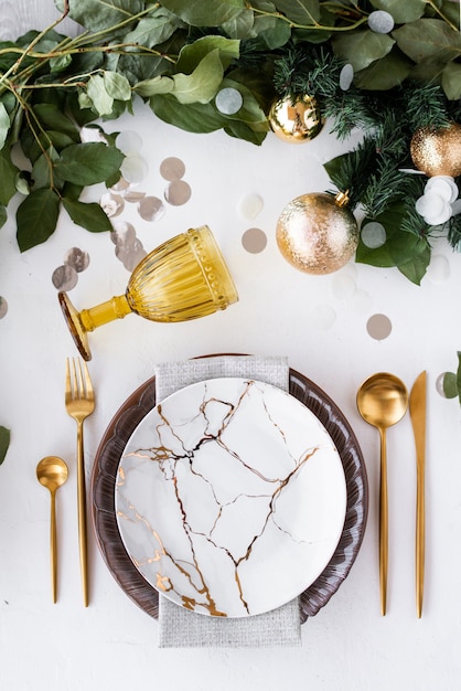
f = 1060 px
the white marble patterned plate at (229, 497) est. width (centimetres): 20.9
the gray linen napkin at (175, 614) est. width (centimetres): 11.9
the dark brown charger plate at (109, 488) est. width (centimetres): 24.5
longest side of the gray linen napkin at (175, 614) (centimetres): 25.3
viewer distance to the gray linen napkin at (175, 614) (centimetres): 91.9
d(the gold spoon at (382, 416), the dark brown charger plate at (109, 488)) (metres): 0.252
